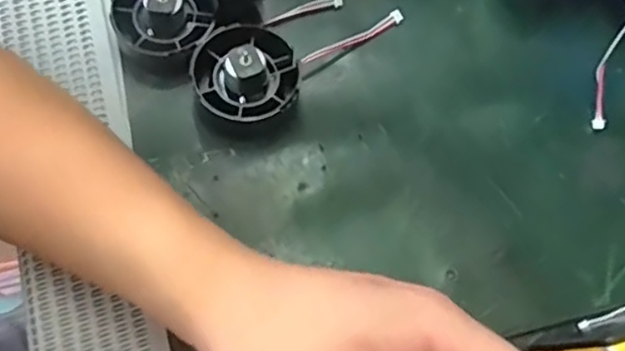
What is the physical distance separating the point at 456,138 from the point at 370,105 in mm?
47

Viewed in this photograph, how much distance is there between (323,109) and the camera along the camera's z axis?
12.92 inches

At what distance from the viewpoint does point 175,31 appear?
12.66 inches

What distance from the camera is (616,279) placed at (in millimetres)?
321

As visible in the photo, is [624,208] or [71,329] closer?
[71,329]

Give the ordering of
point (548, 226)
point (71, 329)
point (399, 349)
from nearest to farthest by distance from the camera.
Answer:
point (399, 349)
point (71, 329)
point (548, 226)

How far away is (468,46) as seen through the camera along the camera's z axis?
14.03 inches

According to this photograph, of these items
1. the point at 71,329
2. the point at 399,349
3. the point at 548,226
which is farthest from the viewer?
the point at 548,226

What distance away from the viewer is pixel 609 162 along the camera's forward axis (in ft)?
1.110

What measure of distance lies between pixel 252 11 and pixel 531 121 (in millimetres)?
156

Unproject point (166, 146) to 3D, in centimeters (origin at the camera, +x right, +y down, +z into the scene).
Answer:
(-7.1, -1.4, 31.2)

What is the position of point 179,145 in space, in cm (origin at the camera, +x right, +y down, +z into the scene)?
(-6.5, -1.5, 31.3)

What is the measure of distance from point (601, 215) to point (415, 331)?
6.36 inches

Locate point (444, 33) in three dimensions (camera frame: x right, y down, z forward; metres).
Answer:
(0.072, -0.079, 0.357)

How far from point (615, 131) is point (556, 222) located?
0.060m

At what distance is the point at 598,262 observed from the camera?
0.322 metres

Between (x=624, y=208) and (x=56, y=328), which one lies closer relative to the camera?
(x=56, y=328)

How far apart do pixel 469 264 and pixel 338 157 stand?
0.262 ft

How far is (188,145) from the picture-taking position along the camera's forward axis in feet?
1.031

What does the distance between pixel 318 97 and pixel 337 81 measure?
1.6 cm

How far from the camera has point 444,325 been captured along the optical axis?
21.7 cm

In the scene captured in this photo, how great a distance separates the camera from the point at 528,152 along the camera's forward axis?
340mm
